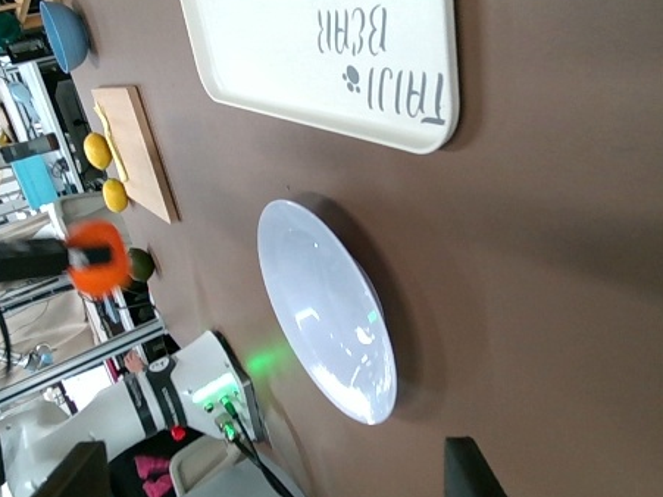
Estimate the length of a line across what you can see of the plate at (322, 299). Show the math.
True size ≈ 21.4 cm
Edge pixels: (274, 201), (383, 419)
Apparent size = √((383 − 274)² + (419 − 201)²) = 244 px
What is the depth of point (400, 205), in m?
0.411
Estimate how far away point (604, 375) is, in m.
0.305
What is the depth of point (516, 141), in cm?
29.8
